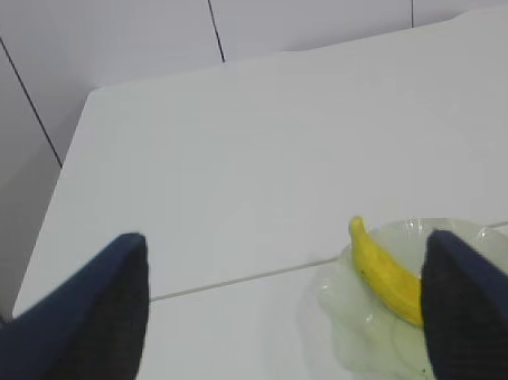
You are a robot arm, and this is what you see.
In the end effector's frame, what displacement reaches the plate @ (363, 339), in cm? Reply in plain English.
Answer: 8.0 centimetres right, 30.5 centimetres down and 31.7 centimetres forward to reach the plate @ (363, 339).
